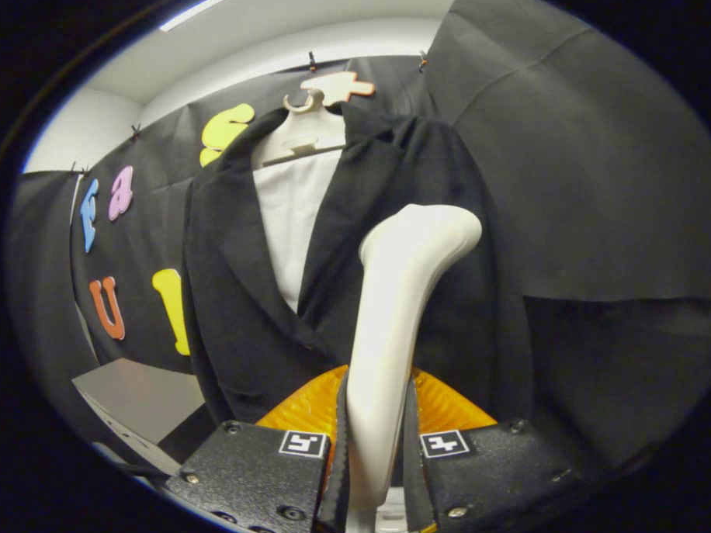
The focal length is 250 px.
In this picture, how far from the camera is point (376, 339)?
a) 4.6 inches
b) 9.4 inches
a)
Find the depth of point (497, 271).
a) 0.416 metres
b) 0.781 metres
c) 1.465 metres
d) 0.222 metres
d)
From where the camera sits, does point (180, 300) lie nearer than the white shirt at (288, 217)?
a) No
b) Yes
a)
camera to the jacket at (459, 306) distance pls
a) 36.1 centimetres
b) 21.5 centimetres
b)
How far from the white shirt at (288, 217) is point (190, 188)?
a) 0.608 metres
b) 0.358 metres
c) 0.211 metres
c)
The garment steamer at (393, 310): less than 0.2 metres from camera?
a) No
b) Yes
b)
